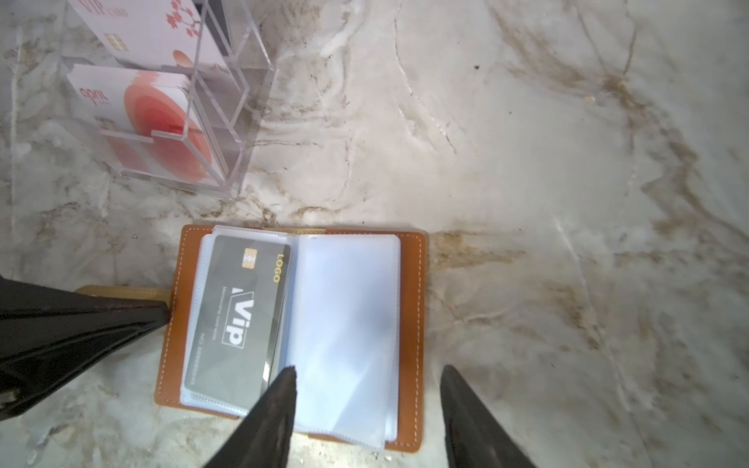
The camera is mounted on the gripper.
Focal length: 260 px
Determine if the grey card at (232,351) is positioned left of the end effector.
Yes.

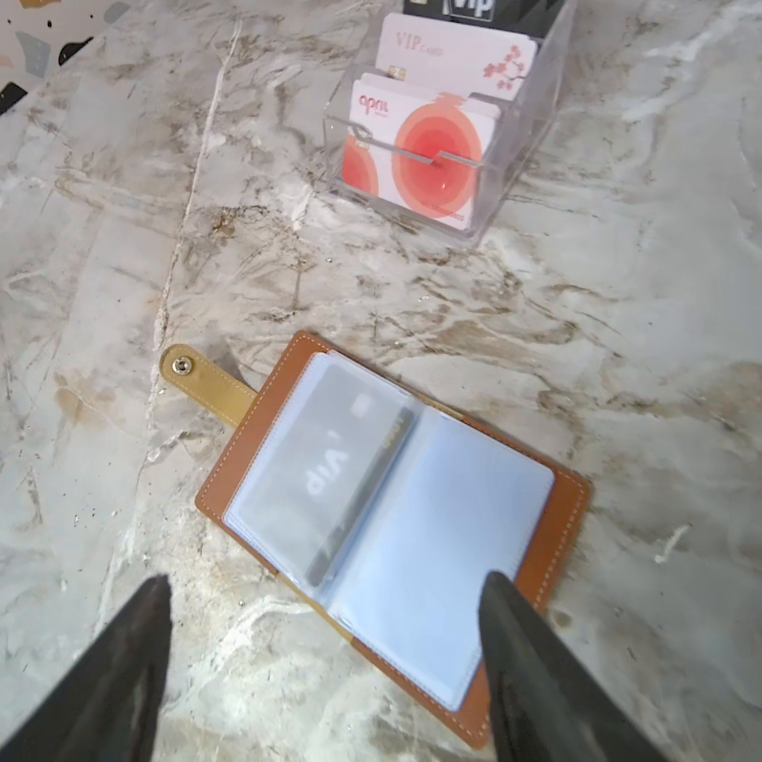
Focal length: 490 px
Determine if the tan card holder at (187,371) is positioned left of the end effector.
Yes.

